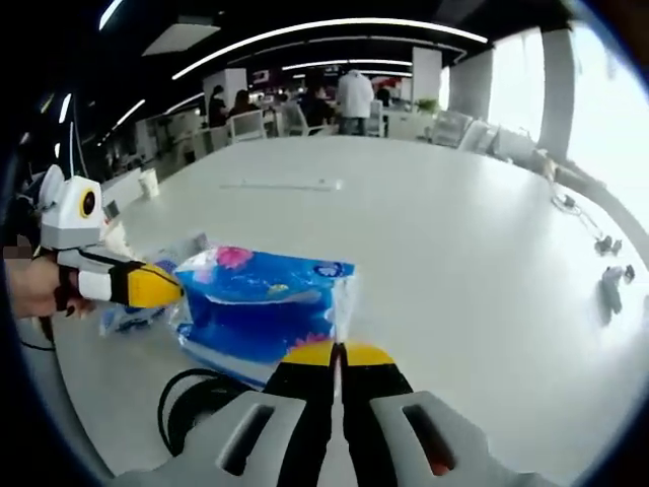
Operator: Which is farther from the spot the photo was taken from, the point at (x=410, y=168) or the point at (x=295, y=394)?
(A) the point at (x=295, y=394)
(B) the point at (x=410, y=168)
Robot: B
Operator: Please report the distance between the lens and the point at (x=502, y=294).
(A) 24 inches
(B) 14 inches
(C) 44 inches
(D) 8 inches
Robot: D
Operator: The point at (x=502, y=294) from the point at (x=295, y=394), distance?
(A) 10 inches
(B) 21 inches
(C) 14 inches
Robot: A
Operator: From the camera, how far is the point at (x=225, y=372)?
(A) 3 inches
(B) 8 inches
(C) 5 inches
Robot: C
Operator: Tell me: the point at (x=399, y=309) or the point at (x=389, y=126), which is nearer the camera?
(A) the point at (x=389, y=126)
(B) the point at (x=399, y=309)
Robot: B
